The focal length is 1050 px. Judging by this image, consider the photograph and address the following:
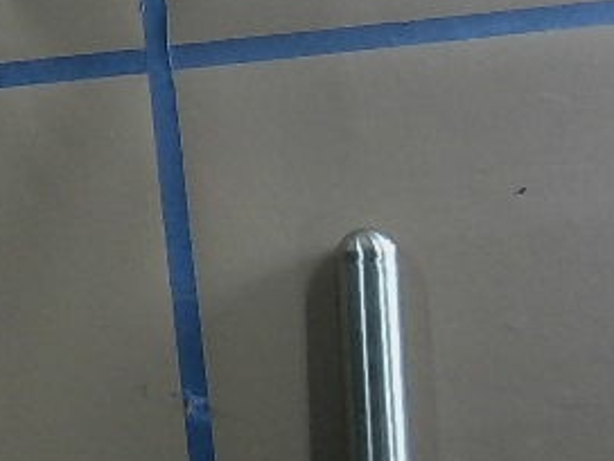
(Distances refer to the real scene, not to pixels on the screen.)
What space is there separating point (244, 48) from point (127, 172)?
0.217ft

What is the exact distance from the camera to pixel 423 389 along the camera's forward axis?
16.10 inches

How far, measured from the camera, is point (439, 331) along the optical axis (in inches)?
16.14

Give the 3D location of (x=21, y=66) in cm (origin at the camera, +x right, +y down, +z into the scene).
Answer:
(-10.9, -6.3, 39.5)

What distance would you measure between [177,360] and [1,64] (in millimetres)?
131

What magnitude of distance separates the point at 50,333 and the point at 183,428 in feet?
0.20

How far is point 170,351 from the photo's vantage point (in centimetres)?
39.9

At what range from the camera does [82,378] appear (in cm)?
39.6

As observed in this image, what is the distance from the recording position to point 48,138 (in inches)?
15.56

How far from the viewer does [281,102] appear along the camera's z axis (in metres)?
0.40

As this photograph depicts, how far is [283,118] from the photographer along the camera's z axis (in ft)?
1.33

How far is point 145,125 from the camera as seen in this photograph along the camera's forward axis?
0.40m

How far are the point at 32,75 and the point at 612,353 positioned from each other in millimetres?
248

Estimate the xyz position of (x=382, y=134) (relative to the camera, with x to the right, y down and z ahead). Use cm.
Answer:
(2.9, -3.7, 40.8)

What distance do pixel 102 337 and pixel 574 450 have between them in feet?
0.61

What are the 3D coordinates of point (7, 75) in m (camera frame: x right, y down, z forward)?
(-0.114, -0.059, 0.394)

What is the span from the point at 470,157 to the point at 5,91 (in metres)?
0.18

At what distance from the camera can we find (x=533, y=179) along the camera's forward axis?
41.4cm
